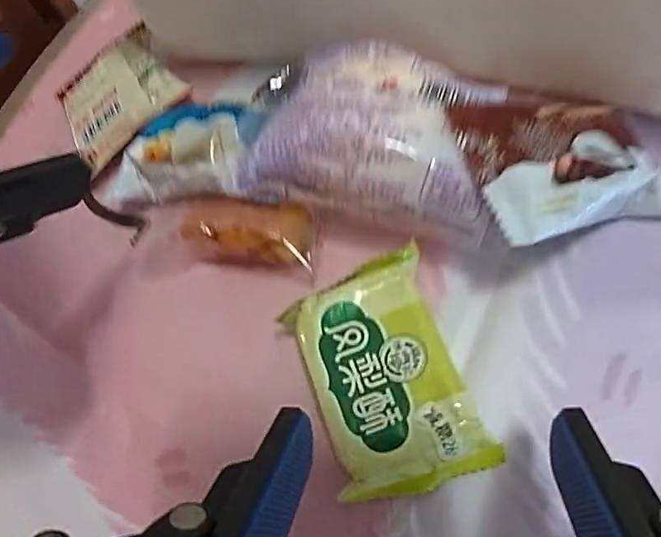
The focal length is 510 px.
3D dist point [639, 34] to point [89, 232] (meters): 0.234
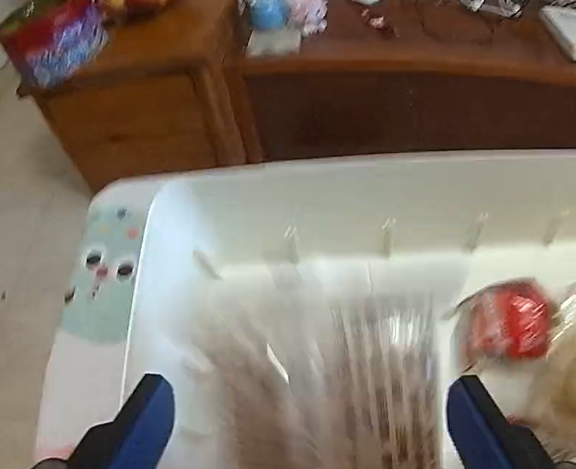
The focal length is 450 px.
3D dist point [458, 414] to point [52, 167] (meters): 1.629
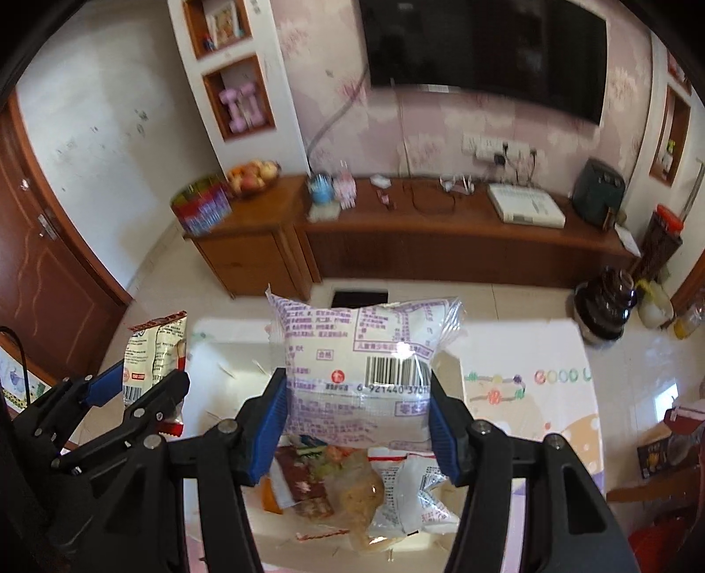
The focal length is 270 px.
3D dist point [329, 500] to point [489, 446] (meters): 0.241
